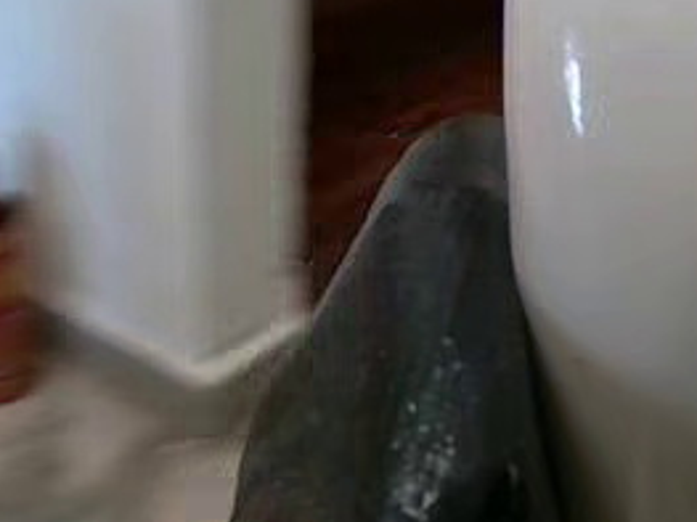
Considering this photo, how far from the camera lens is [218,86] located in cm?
101.1

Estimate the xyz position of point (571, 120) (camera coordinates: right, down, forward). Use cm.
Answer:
(1.2, -0.8, 5.7)

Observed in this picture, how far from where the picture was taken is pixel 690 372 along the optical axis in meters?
0.060

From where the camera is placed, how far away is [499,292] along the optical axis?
0.061m

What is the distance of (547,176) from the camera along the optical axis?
0.193 feet

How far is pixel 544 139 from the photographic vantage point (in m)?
0.058

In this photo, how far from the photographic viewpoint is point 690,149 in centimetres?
5.6

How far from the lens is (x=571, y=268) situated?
60mm

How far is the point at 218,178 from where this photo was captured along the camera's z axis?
1.065 metres

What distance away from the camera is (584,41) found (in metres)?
0.055
